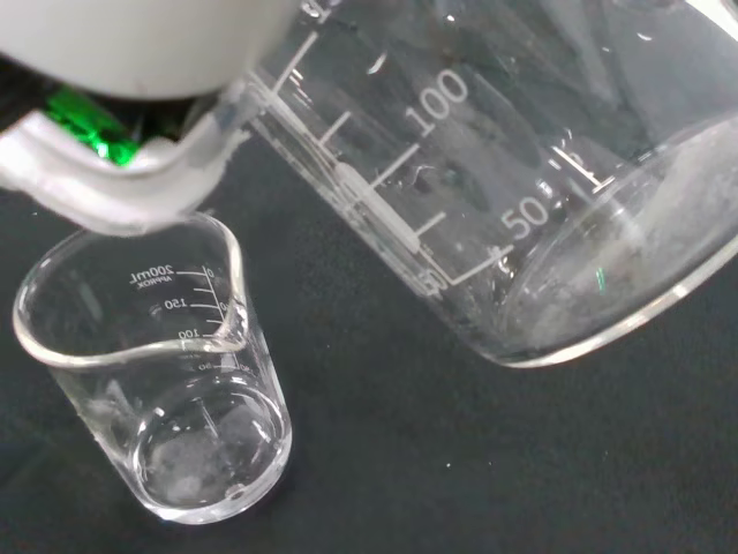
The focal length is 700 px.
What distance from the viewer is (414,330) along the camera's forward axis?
31.8 cm

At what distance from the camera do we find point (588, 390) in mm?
287

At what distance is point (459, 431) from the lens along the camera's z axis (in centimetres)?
27.7

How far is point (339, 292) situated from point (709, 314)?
0.546 ft

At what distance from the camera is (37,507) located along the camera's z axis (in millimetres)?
267

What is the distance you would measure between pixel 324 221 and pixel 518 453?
17.1cm

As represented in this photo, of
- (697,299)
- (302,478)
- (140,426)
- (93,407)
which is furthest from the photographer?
(697,299)

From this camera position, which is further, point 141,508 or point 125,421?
point 141,508

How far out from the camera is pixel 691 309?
0.31 meters

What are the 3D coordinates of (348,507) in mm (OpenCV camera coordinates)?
(-9, 83, 257)

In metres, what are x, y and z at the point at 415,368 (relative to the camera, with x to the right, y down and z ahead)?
(0.019, 0.039, 0.302)

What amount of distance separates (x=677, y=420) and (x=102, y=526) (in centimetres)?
21.9

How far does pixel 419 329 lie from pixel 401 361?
0.02m

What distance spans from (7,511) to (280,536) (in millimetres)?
106

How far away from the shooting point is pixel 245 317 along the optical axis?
21.9 centimetres

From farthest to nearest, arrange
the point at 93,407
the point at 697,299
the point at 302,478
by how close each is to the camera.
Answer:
the point at 697,299 → the point at 302,478 → the point at 93,407

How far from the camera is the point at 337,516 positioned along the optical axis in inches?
10.04

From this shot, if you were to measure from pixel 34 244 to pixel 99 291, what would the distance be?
0.17 m

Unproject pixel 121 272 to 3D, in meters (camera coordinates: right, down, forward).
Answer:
(-0.086, -0.002, 0.244)

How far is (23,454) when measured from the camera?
0.939ft

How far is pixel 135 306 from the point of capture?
0.829ft

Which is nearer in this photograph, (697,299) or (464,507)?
(464,507)

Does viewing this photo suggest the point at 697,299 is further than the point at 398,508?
Yes
